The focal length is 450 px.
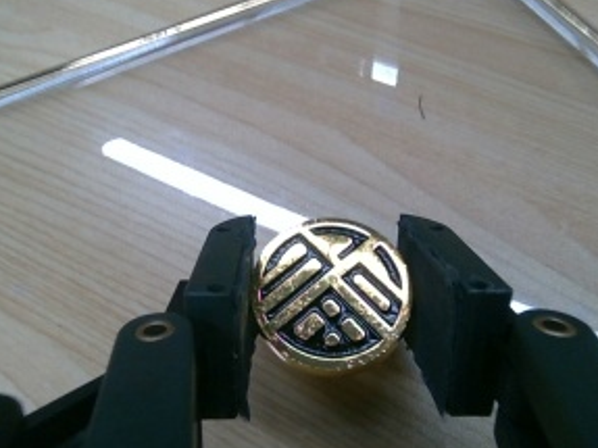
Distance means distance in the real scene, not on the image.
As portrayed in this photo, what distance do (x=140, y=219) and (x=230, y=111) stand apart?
0.048 metres

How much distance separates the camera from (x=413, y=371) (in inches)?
4.35

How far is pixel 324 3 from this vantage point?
17.8 centimetres

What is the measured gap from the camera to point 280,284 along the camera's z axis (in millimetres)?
78

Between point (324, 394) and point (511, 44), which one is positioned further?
point (511, 44)

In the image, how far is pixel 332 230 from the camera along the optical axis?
80 mm

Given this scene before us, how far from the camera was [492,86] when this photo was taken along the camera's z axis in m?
0.154

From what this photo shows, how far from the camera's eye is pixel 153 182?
140mm

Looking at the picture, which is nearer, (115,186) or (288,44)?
(115,186)

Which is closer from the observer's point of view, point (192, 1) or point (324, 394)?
point (324, 394)

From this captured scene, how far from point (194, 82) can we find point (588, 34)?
0.469ft

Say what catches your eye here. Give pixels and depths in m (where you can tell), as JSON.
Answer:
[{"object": "clear lid", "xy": [105, 57]}, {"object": "round gold disc", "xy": [332, 290], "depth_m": 0.077}]

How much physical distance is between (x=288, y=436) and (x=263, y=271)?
0.157 ft

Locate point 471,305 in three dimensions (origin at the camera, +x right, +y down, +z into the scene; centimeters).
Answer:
(2.6, 1.2, 6.8)

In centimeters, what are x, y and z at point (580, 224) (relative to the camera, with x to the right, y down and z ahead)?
(7.9, 0.0, 12.8)

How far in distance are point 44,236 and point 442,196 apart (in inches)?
4.64

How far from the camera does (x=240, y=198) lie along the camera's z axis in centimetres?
13.6

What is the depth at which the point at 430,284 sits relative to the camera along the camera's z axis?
7.9 centimetres
